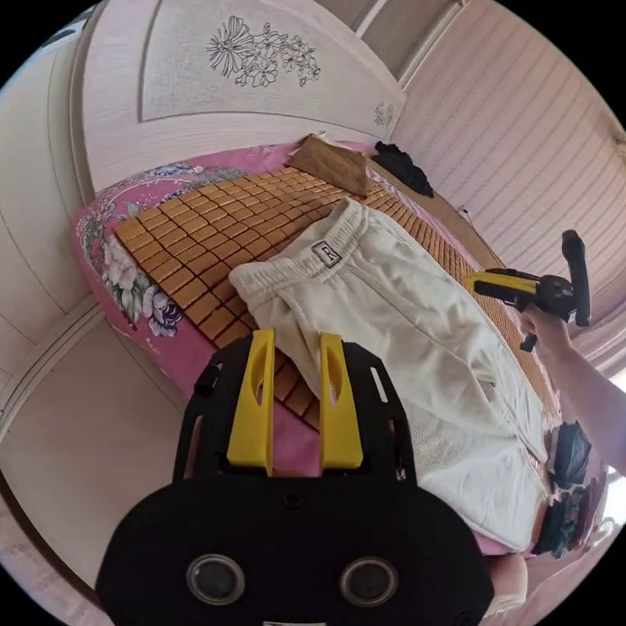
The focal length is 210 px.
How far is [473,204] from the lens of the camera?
57.36 inches

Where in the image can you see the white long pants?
(406, 323)

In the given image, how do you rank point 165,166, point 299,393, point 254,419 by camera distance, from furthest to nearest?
point 165,166 > point 299,393 > point 254,419

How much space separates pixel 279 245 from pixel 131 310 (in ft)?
0.785

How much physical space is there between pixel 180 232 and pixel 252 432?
1.057 feet

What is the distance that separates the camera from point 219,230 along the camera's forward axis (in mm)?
305

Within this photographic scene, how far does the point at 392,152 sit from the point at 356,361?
1.717 metres

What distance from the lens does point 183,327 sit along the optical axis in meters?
0.221

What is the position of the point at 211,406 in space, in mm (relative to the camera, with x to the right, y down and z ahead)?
(-38, 35, 70)

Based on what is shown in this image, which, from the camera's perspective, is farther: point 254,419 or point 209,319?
point 209,319

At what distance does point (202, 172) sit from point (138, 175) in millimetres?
146

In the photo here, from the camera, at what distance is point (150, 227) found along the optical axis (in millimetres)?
259

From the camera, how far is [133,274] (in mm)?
226

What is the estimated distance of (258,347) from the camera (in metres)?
0.102

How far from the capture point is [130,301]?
0.747 ft

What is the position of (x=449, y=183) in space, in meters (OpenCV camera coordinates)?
(1.182, -1.136, 1.471)

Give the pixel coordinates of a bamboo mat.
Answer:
(185, 246)

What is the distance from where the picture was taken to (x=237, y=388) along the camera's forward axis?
7.9cm

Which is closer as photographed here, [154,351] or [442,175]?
[154,351]
